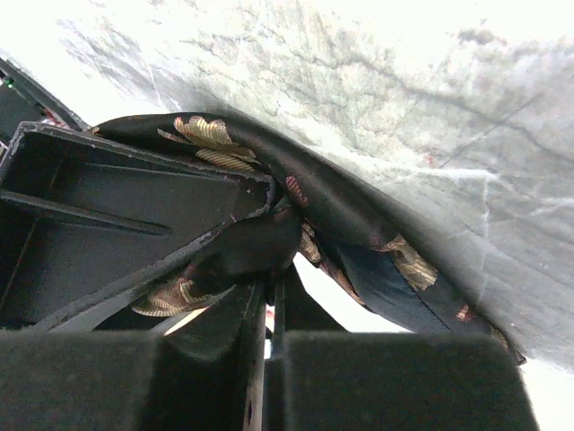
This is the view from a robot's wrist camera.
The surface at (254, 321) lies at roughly 9 cm from the camera.
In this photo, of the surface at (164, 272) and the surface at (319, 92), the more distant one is the surface at (164, 272).
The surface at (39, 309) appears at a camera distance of 12 cm.
